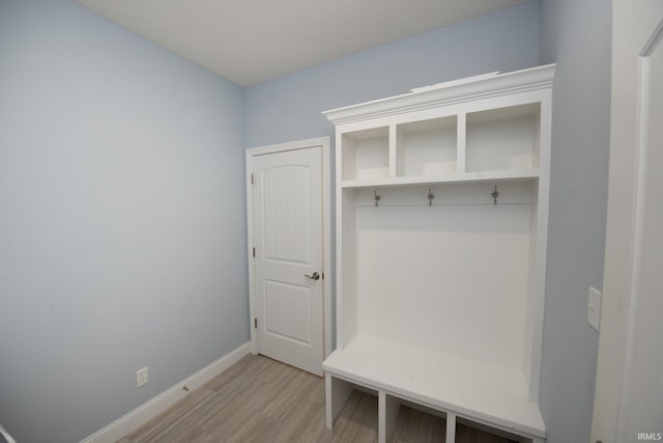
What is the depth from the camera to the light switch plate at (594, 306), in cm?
72.2
